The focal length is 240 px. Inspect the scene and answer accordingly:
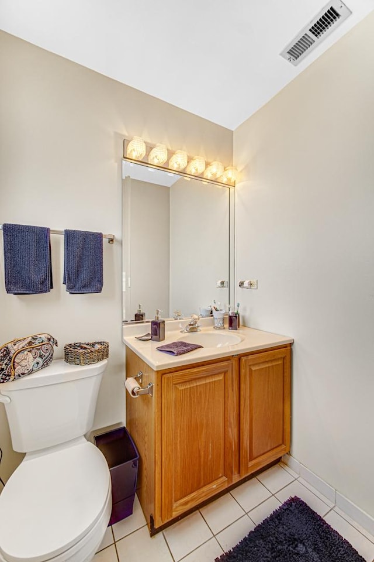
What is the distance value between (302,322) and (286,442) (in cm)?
80

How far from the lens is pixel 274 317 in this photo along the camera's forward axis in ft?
5.56

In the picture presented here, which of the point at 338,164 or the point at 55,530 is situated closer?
the point at 55,530

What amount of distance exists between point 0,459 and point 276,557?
4.62ft

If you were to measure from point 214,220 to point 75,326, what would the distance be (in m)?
1.35

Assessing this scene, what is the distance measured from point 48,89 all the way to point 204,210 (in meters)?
1.23

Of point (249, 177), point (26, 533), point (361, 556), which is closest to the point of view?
point (26, 533)

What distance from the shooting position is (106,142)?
5.00 feet

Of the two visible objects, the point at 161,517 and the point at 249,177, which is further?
the point at 249,177

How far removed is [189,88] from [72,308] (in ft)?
5.42

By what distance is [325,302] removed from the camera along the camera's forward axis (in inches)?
54.1

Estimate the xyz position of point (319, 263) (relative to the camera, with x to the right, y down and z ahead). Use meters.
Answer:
(0.78, -0.10, 1.41)

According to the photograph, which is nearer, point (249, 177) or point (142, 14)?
point (142, 14)

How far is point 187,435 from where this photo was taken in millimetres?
1164

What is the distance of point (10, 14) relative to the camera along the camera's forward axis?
118cm

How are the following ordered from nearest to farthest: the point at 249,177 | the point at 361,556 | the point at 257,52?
the point at 361,556 < the point at 257,52 < the point at 249,177

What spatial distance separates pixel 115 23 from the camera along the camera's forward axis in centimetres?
122

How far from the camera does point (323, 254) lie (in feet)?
4.55

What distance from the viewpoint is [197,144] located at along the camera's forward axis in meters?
1.90

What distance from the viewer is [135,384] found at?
1160 mm

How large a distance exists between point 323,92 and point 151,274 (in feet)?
5.01

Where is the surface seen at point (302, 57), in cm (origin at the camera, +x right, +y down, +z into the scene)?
(68, -131, 140)

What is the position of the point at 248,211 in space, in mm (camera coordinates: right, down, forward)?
(500, -562, 1933)
